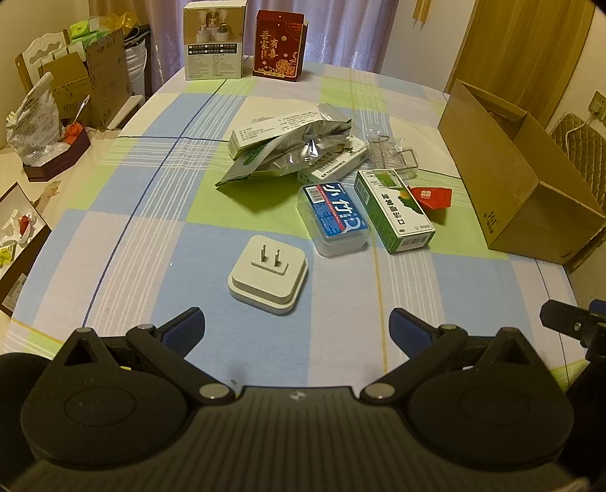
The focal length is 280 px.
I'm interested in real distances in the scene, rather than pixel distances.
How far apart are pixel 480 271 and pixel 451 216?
94 mm

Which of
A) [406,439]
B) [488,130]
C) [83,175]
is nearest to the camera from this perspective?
[406,439]

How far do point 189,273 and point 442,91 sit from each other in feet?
2.937

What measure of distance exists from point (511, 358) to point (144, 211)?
1.179 feet

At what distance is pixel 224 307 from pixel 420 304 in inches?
7.75

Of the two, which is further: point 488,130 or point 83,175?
point 83,175

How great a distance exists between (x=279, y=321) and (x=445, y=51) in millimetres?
950

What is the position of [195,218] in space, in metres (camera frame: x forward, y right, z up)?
(0.309, -0.119, 0.027)

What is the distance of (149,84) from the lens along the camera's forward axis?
4.439 feet

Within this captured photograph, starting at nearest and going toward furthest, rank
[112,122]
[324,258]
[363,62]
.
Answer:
[324,258], [112,122], [363,62]

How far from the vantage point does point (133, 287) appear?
24.6 cm

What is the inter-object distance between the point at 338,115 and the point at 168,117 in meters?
0.299

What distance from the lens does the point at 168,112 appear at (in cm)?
44.8

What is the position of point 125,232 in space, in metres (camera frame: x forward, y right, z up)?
(0.285, -0.202, 0.012)

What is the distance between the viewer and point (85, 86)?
2.411ft

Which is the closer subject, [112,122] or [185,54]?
[185,54]

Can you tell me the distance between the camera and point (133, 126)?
1.364 ft

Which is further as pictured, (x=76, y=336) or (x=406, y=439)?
(x=76, y=336)

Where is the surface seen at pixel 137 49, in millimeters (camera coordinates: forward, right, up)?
(1030, -832, 993)

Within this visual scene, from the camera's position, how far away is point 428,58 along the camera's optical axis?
2.612ft

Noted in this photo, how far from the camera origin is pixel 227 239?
0.296 metres

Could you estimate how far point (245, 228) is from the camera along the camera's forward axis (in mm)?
308

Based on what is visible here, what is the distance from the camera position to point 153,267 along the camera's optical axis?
10.40 inches
